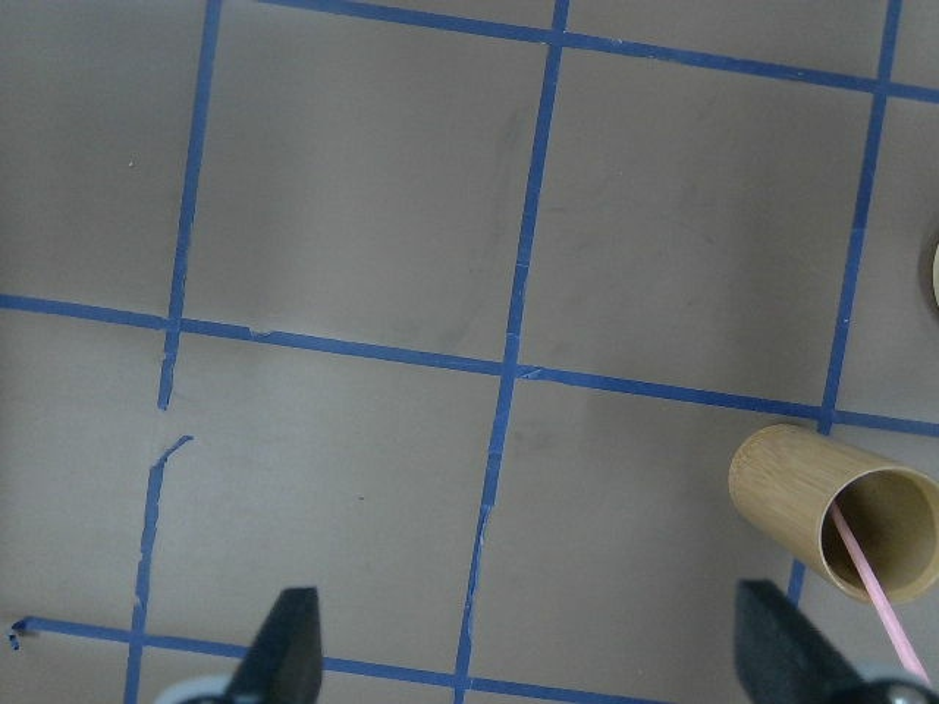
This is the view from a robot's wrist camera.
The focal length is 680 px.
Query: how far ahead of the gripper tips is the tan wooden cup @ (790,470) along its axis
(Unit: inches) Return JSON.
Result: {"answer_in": 10.5}
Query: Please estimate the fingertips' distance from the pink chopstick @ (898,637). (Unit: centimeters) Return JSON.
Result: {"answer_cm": 30.6}
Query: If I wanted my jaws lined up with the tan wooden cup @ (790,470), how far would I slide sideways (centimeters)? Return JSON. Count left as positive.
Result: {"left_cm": -18.7}
